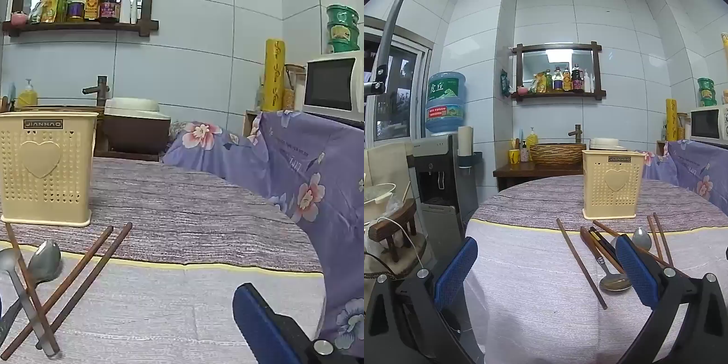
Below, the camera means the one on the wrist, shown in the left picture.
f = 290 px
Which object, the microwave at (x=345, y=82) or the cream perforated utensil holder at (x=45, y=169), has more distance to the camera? microwave
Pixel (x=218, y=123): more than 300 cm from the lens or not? no
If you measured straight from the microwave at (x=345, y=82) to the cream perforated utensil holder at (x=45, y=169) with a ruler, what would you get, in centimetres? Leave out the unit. 97.3
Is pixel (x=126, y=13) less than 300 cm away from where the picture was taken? yes
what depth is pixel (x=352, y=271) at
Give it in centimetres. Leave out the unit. 58.9
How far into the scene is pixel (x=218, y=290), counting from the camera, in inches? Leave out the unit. 11.2
